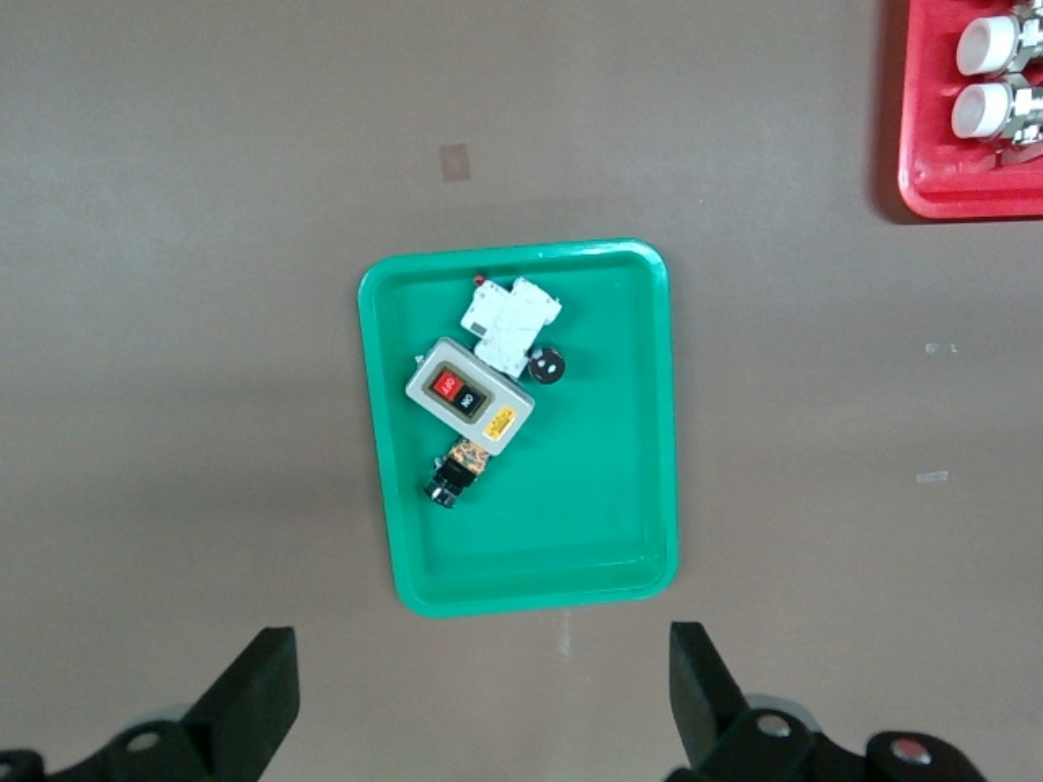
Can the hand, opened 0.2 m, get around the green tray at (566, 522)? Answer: no
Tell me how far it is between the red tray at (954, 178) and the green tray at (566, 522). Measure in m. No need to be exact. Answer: 0.47
